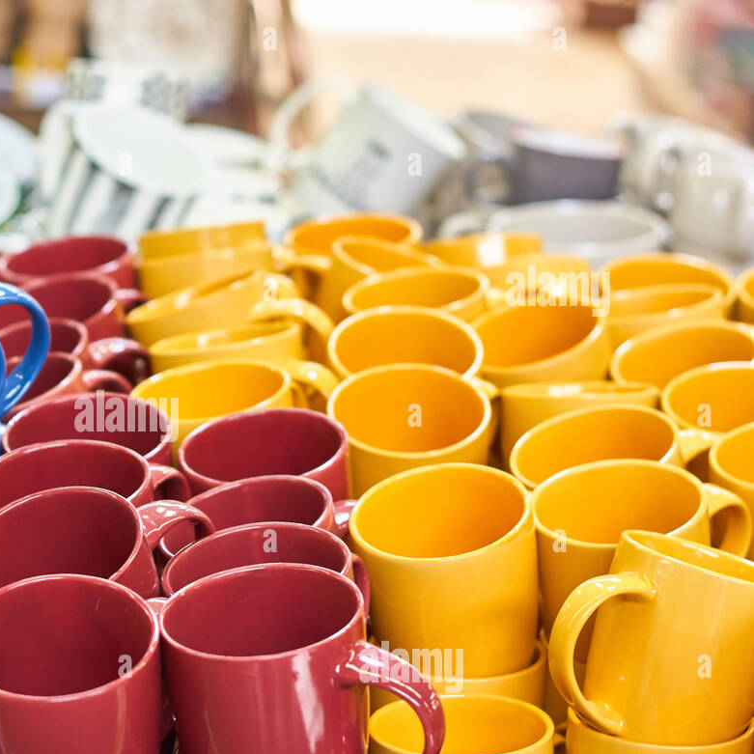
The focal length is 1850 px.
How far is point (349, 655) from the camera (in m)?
0.734
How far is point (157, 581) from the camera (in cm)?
81.2
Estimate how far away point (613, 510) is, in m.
0.889
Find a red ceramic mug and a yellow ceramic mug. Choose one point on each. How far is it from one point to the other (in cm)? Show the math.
Red ceramic mug: pixel (284, 687), depth ≈ 72.7 cm
Yellow ceramic mug: pixel (452, 565), depth ≈ 81.7 cm
Gap across the image ≈ 9.2 cm
Depth gap = 81.7 − 72.7 = 9.0 cm
Total distance = √(gap across the image² + depth gap²) = √(9.2² + 9.0²) = 12.9 cm
